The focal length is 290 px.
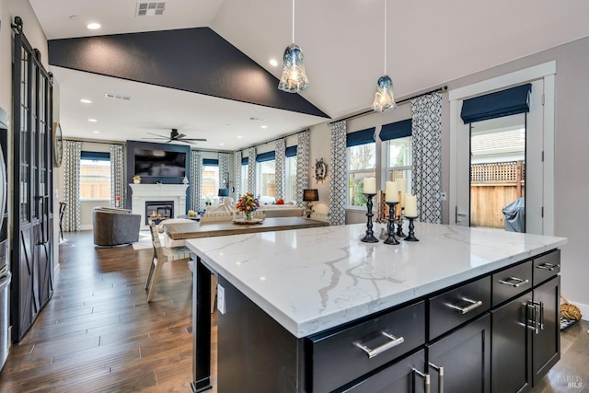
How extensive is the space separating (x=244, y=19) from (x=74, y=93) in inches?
112

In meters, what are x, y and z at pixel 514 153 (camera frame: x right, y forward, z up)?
(2.55, 3.32, 0.50)

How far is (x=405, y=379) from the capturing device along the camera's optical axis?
0.93 m

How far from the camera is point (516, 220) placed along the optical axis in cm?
330

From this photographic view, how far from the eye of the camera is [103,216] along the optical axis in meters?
5.59

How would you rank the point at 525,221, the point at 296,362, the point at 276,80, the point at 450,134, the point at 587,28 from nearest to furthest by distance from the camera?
the point at 296,362 < the point at 587,28 < the point at 525,221 < the point at 450,134 < the point at 276,80

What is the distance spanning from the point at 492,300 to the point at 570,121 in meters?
2.75

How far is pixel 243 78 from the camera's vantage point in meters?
4.90

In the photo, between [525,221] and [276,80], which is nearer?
[525,221]

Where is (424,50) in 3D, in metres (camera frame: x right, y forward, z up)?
(1.62, 3.58, 1.82)

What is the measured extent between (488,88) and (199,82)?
3973mm

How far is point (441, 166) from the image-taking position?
4.00 meters

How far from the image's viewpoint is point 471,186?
12.2 ft

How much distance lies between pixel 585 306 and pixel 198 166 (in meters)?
9.71

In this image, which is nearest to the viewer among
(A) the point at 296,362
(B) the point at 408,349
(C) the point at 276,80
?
(A) the point at 296,362

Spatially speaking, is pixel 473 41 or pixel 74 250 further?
pixel 74 250

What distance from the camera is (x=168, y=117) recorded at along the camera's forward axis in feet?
19.6

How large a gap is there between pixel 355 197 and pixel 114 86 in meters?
4.44

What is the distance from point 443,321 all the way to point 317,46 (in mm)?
4171

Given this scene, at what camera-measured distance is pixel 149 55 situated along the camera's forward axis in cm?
408

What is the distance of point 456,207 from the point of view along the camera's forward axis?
3.85m

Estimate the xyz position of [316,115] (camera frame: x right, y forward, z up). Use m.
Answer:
(0.44, 5.81, 1.64)

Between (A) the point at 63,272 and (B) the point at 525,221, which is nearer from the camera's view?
(B) the point at 525,221
